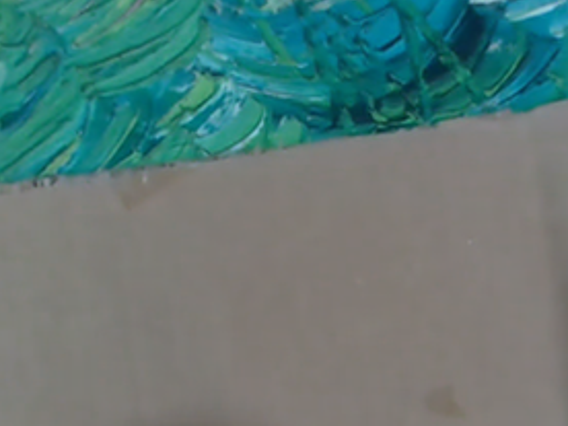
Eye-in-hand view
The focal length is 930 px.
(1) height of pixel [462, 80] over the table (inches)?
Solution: 0.0 inches
